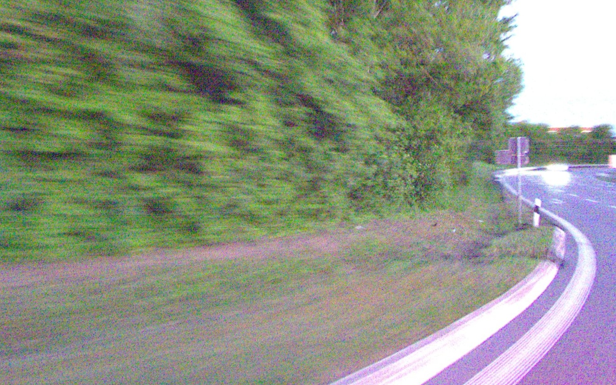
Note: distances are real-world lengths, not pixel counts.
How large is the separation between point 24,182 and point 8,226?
0.64m

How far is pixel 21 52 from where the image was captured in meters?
4.94

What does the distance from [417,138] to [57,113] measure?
12809mm

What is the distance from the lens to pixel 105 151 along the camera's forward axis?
20.1 ft

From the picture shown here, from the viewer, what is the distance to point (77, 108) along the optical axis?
17.6 ft

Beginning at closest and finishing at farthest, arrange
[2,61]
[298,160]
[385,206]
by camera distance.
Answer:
[2,61] → [298,160] → [385,206]

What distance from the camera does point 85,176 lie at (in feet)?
20.1

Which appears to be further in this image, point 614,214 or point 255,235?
point 614,214

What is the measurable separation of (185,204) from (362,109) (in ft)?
15.5

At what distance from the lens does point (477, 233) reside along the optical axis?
1468 cm

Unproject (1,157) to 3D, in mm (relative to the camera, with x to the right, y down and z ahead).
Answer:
(-3776, -406, 5382)

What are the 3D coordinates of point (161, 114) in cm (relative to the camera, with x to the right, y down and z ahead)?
(-230, -118, 705)

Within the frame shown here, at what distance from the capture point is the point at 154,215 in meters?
7.37

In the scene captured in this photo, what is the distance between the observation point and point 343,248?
923 centimetres

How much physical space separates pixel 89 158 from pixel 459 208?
1573 cm

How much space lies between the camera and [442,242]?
450 inches

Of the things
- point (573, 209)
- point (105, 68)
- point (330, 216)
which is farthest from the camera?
point (573, 209)

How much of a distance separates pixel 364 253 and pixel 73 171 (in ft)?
18.2

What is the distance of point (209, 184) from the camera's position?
750cm

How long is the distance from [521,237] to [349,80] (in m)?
6.18

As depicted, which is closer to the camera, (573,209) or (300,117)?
(300,117)

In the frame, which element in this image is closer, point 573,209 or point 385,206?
point 385,206

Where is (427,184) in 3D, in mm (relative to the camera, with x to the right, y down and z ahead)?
(4521, -288, 18030)
